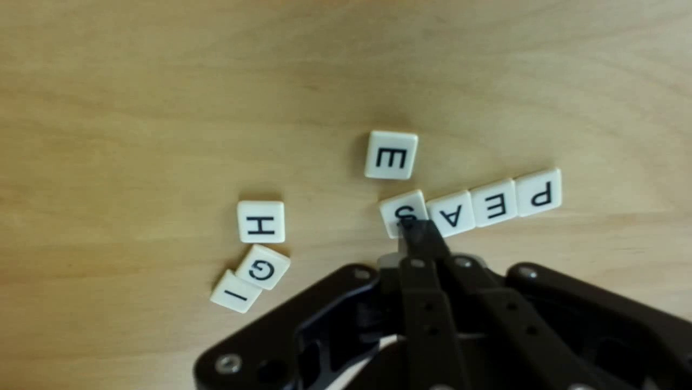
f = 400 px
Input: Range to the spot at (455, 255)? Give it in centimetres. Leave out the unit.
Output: 13.2
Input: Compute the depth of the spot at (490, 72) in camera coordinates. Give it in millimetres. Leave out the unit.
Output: 145
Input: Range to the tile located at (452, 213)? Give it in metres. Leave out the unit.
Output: 0.170
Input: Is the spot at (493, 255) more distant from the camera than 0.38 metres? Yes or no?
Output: no
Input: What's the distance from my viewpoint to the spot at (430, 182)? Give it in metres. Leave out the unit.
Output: 0.166
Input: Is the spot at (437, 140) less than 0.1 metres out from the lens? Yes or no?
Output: no
